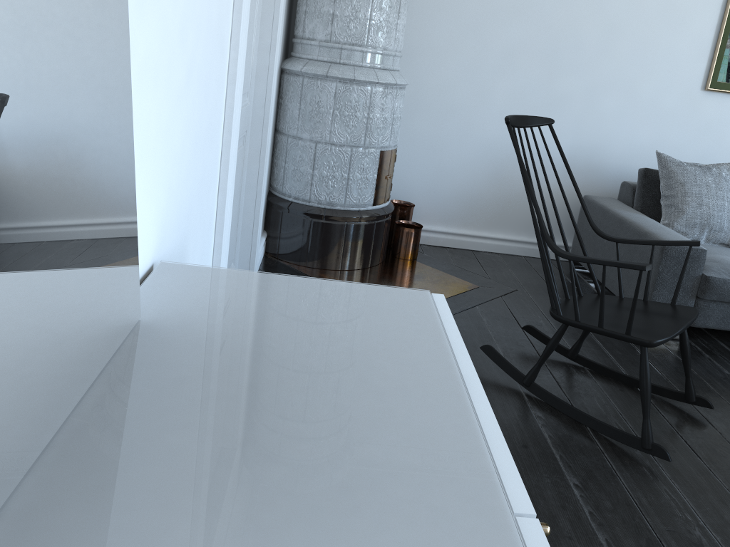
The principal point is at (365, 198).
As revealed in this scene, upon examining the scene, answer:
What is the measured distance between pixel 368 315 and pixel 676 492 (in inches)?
320

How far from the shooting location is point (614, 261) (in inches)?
81.0

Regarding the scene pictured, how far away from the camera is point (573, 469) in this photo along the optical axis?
1954 mm

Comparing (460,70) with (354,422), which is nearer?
(460,70)

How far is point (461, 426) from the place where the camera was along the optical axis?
9.04 m

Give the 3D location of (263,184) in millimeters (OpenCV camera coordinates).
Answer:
(-468, -64, 2894)

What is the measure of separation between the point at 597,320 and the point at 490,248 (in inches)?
74.3

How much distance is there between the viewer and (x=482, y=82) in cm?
389

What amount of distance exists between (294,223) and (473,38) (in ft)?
5.21

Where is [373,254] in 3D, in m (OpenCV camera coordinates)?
(0.05, 0.31, 3.51)

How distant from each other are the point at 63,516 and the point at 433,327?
562 cm

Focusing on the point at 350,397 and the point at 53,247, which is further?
the point at 350,397

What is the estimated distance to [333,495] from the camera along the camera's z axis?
8.79 meters

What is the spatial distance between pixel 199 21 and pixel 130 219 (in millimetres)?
603

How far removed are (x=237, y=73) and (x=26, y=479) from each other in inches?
339

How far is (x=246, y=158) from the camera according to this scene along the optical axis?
9.20 ft

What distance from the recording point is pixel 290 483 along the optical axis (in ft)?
29.1

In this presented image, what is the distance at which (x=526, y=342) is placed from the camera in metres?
2.83

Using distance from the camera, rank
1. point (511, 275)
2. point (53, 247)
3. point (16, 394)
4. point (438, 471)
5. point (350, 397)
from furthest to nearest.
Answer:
point (350, 397)
point (438, 471)
point (511, 275)
point (53, 247)
point (16, 394)

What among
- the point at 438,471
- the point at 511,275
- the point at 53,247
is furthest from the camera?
the point at 438,471

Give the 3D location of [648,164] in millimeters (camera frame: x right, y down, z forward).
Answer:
(1830, -219, 4054)

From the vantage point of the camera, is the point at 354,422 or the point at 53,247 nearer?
the point at 53,247

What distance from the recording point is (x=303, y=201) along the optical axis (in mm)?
3345
